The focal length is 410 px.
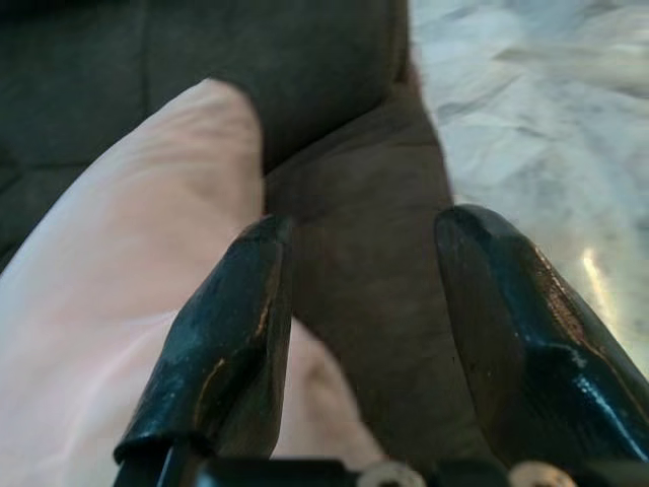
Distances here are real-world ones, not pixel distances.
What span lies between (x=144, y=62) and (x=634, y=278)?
1027 mm

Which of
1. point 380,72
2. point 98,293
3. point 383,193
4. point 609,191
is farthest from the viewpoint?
point 609,191

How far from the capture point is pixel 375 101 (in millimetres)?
521

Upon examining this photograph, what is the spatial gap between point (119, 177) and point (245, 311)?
0.244m

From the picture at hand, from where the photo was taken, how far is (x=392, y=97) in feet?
1.758

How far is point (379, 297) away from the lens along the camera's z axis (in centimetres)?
34.5

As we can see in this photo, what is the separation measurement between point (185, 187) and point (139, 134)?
77mm

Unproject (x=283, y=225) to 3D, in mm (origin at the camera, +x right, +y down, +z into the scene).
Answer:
(-8, -2, 80)

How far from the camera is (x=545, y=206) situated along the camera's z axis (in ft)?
3.484

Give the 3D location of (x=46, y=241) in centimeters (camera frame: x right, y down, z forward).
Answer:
(-15.6, 0.5, 23.0)

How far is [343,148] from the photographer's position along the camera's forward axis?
0.493 metres

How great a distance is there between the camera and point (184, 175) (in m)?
0.281

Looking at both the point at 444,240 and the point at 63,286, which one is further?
the point at 63,286

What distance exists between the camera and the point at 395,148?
1.566 feet

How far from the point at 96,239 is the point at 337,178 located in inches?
11.33

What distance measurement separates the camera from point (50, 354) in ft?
0.501

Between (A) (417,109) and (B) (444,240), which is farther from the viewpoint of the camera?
(A) (417,109)

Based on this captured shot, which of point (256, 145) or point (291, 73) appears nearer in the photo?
point (256, 145)

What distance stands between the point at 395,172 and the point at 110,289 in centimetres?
33.2

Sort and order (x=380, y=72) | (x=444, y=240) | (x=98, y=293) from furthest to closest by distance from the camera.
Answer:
(x=380, y=72)
(x=98, y=293)
(x=444, y=240)

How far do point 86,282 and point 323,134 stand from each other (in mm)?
378

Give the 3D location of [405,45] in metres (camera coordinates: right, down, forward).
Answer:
(0.109, -0.247, 0.539)

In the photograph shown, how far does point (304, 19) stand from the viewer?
1.474ft
